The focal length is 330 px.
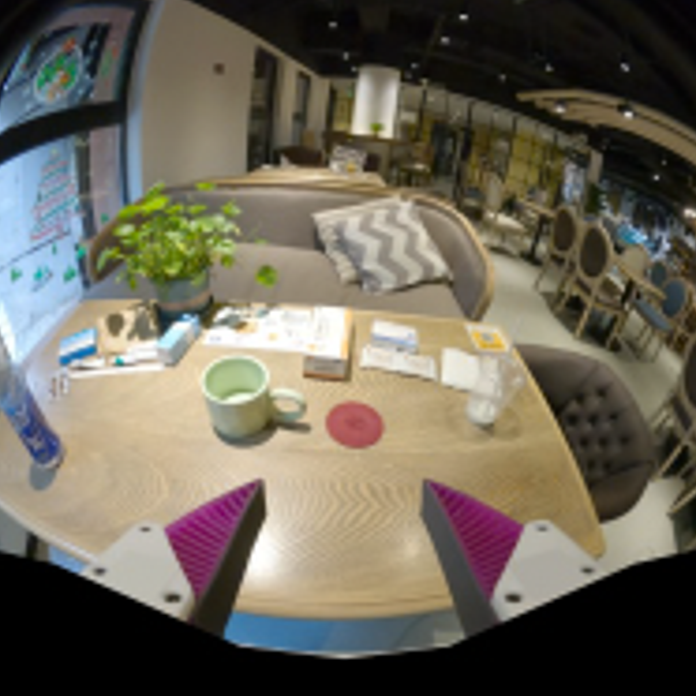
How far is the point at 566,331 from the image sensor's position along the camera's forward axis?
92.50 inches

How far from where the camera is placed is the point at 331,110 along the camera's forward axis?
4.93 m

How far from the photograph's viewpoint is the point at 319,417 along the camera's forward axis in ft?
1.66

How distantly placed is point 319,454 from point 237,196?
1460 millimetres

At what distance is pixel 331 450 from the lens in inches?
17.99

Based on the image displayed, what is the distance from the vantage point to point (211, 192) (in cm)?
143.6

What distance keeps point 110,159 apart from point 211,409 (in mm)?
1835

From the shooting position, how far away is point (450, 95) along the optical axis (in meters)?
4.47

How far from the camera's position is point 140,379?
0.51m

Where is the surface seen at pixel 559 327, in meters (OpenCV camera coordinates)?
(1.814, -0.195, 2.379)

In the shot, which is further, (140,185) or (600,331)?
(600,331)

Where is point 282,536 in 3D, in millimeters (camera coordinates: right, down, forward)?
(-80, 229, 345)

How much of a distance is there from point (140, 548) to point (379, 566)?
338mm

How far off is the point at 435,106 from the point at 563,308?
4.60m

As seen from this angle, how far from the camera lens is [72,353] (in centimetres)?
51.0

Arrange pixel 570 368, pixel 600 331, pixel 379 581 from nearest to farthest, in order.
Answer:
pixel 379 581
pixel 570 368
pixel 600 331

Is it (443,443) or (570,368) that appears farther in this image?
(570,368)

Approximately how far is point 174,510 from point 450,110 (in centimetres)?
675.8

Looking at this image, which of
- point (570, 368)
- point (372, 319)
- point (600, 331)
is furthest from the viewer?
point (600, 331)

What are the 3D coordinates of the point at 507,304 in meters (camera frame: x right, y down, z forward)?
(1.352, -0.377, 2.540)

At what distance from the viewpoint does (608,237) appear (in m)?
1.75

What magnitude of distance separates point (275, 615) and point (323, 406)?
1.095 ft

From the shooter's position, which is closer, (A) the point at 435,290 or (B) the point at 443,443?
(B) the point at 443,443
